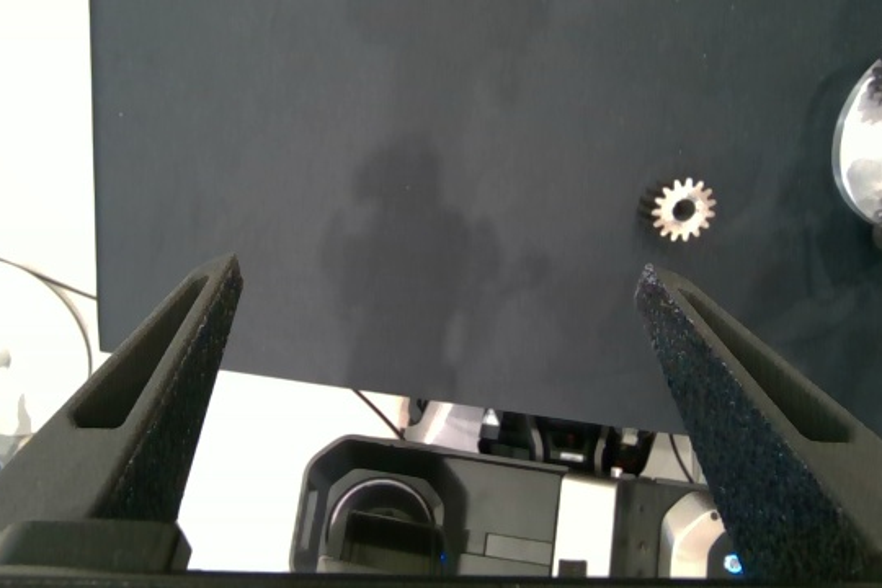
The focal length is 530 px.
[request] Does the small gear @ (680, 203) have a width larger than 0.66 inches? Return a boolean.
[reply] True
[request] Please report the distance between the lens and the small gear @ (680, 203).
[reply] 35.7 centimeters from the camera.
